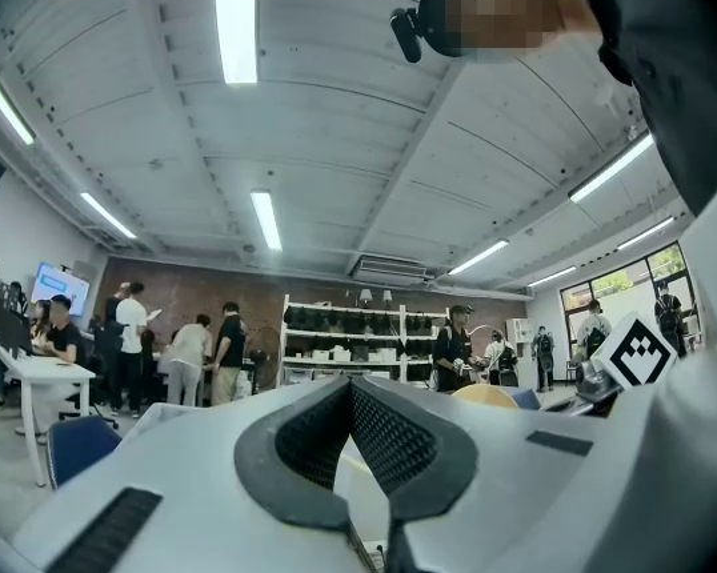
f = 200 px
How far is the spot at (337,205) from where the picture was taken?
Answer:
Estimated at 8.0 ft.
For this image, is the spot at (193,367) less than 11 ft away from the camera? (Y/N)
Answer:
Y
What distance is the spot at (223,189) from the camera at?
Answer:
That's 6.6 ft.
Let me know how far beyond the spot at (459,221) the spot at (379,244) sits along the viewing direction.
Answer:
My estimate is 2.2 ft.
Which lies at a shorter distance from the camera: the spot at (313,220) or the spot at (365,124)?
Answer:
the spot at (365,124)
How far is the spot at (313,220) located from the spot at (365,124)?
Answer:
It comes to 5.1 ft.
